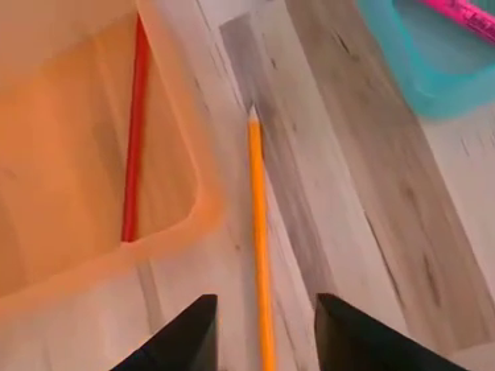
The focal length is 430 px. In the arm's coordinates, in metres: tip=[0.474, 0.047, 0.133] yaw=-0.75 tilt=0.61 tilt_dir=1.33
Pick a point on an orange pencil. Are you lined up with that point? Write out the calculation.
Orange pencil: pixel (262, 317)
Spot straight below the gripper: (330, 311)
Error right in the picture ≈ -0.038 m
Error up in the picture ≈ -0.003 m
Picture right, in the arm's axes = (cos(yaw), sin(yaw)) = (cos(-0.75), sin(-0.75)) = (0.732, -0.682)
Picture up, in the arm's axes = (-sin(yaw), cos(yaw)) = (0.682, 0.732)
Move = error right · picture right + error up · picture up = -0.038 · (0.732, -0.682) + (-0.003) · (0.682, 0.732) = (-0.030, 0.024) m
New position = tip + move = (0.474, 0.047) + (-0.030, 0.024) = (0.444, 0.071) m
Length of the move = √((-0.030)² + 0.024²) = 0.038 m
Lined up (within 0.02 m)? 0.038 ≥ 0.02, so no
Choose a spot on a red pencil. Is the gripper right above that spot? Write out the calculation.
Red pencil: pixel (132, 126)
Spot straight below the gripper: (330, 311)
Error right in the picture ≈ -0.123 m
Error up in the picture ≈ 0.120 m
Picture right, in the arm's axes = (cos(yaw), sin(yaw)) = (cos(-0.75), sin(-0.75)) = (0.732, -0.682)
Picture up, in the arm's axes = (-sin(yaw), cos(yaw)) = (0.682, 0.732)
Move = error right · picture right + error up · picture up = -0.123 · (0.732, -0.682) + 0.120 · (0.682, 0.732) = (-0.008, 0.172) m
New position = tip + move = (0.474, 0.047) + (-0.008, 0.172) = (0.466, 0.219) m
Length of the move = √((-0.008)² + 0.172²) = 0.172 m
Lined up (within 0.02 m)? 0.172 ≥ 0.02, so no
